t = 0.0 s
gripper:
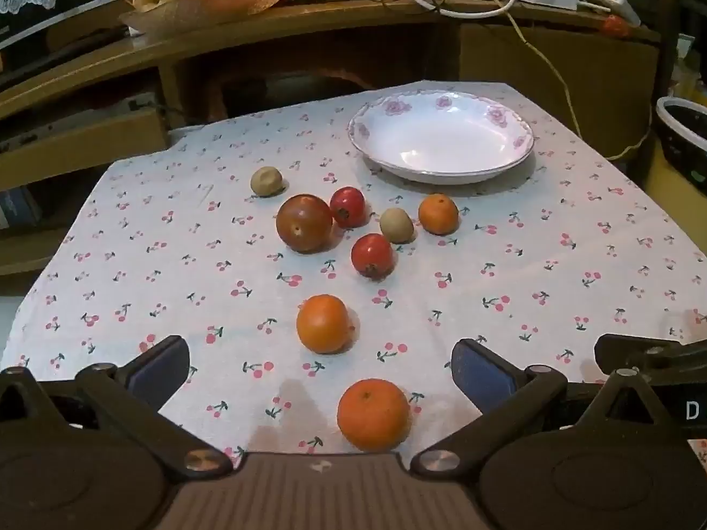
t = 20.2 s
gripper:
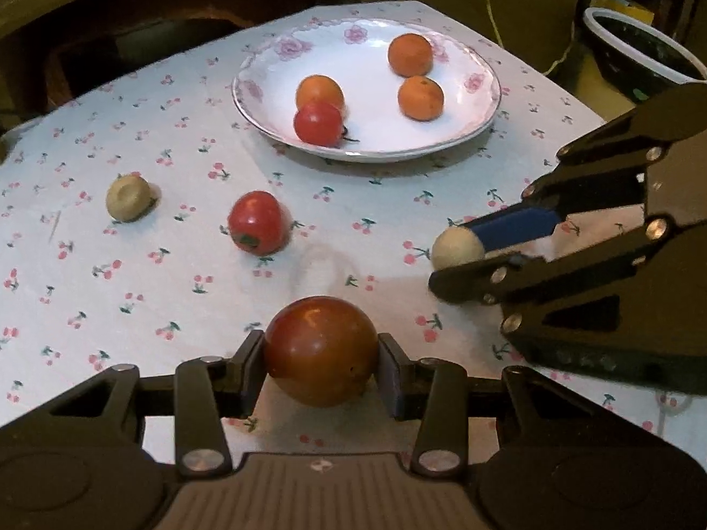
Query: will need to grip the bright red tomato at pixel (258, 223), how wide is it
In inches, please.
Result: About 1.2 inches.
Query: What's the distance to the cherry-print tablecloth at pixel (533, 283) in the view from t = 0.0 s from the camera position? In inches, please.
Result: About 9.6 inches.
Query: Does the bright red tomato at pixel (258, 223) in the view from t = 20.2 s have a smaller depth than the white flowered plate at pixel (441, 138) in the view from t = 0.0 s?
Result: Yes.
